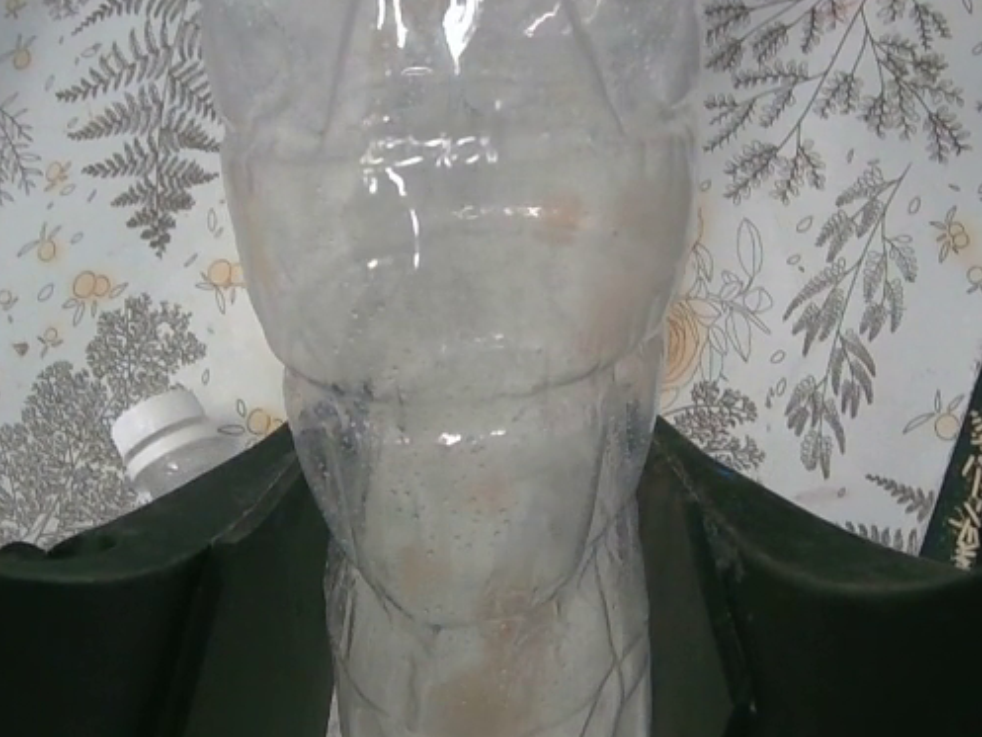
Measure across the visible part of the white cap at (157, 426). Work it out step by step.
Actual span ≈ 1.9 cm
Edges: (144, 402), (171, 450)
Apparent span = √((171 - 144)² + (450 - 402)²) = 55 px
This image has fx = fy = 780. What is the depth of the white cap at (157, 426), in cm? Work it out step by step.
Depth = focal length × actual span / apparent span = 780 × 1.9 / 55 = 26.9 cm
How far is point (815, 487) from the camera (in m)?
0.257
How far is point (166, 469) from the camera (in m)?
0.248
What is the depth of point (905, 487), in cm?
25.3
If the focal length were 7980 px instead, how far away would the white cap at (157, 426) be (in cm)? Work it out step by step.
Depth = focal length × actual span / apparent span = 7980 × 1.9 / 55 = 275.7 cm
